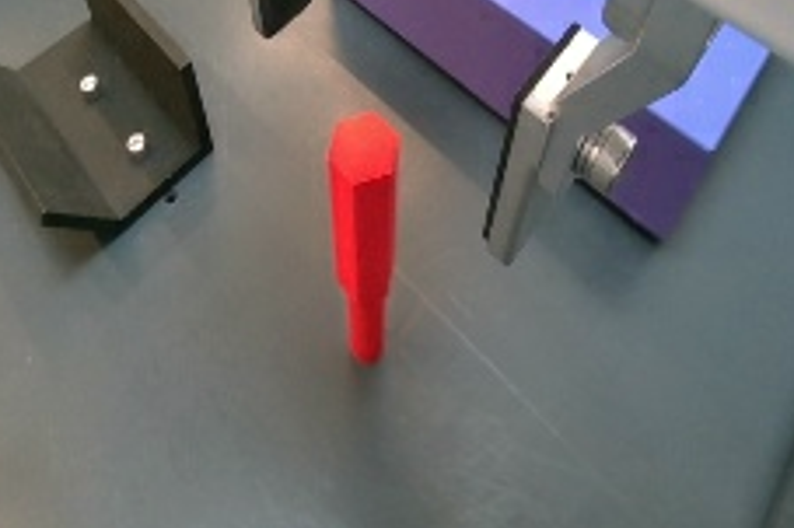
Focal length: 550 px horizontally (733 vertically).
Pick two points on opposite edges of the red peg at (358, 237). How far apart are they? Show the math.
Real size ≈ 1.9 cm
Edges: (337, 237), (393, 237)
Apparent size = 393 - 337 = 56 px
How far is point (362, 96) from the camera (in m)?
0.313
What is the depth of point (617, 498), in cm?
21.2
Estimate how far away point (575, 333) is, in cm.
24.4
